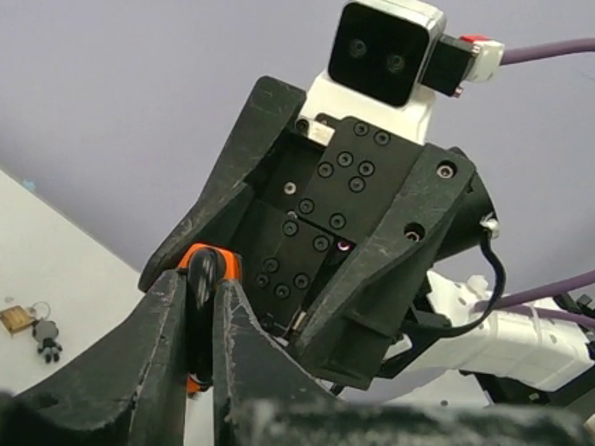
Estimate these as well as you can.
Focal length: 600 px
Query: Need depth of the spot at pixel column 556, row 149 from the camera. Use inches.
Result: about 29.7 in
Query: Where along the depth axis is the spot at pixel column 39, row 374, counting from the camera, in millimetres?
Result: about 656 mm
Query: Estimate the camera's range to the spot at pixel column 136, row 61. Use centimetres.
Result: about 78.1 cm
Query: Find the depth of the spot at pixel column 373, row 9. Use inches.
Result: about 10.2 in
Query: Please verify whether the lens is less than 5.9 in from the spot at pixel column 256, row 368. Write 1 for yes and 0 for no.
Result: 1
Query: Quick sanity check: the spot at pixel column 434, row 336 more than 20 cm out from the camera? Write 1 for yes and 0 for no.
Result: 1
